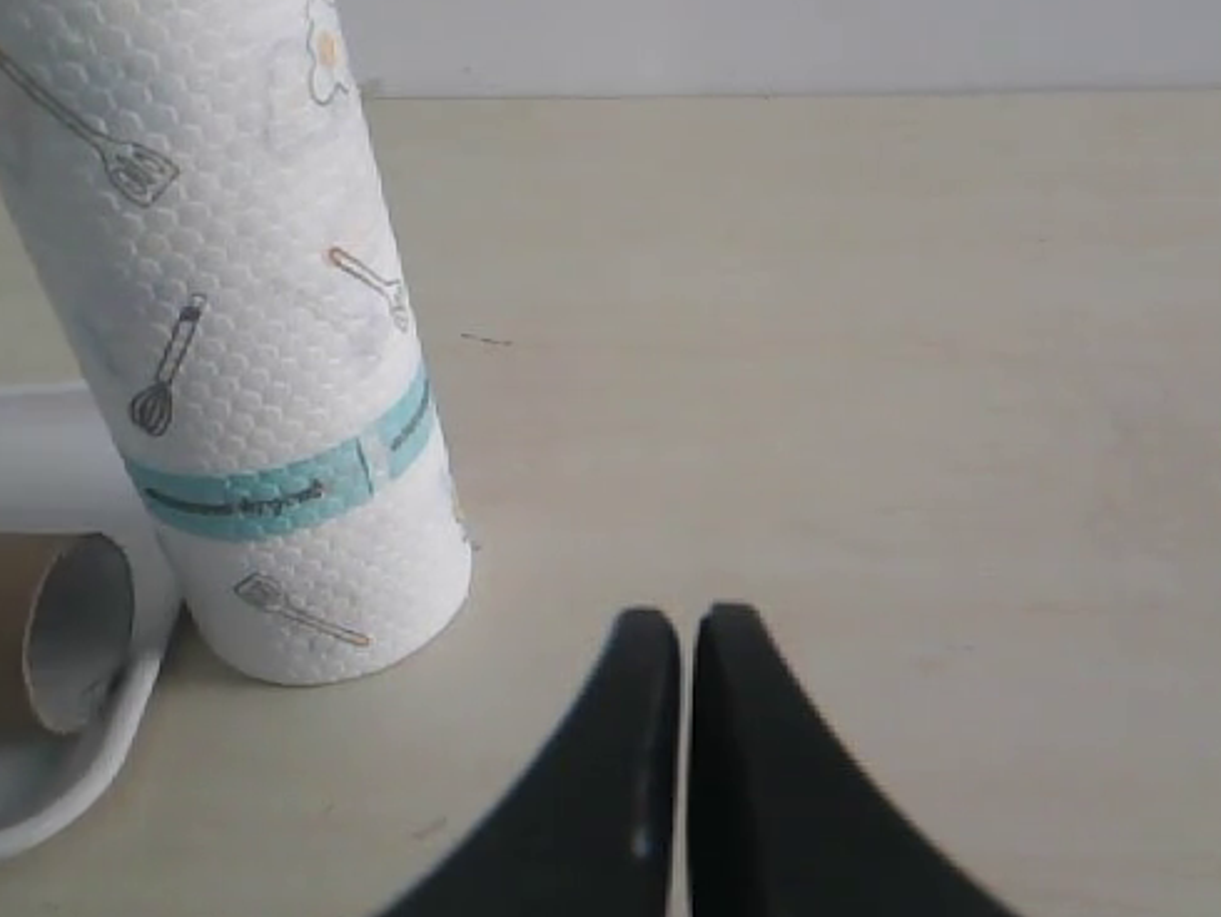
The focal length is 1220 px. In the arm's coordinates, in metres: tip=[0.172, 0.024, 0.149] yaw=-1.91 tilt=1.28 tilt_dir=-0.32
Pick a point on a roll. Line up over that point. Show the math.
Roll: pixel (230, 267)
Spot straight below the gripper: below the image
Error right in the image: about -0.102 m
Error up in the image: about 0.152 m
Image right, in the arm's axes = (cos(yaw), sin(yaw)) = (cos(-1.91), sin(-1.91)) = (-0.333, -0.943)
Image up, in the arm's axes = (-sin(yaw), cos(yaw)) = (0.943, -0.333)
Move = error right * image right + error up * image up = -0.102 * (-0.333, -0.943) + 0.152 * (0.943, -0.333) = (0.177, 0.046) m
New position = tip + move = (0.172, 0.024) + (0.177, 0.046) = (0.349, 0.070) m
Length of the move = sqrt(0.177^2 + 0.046^2) = 0.183 m
Lined up already (within 0.02 m)? 0.183 >= 0.02, so no
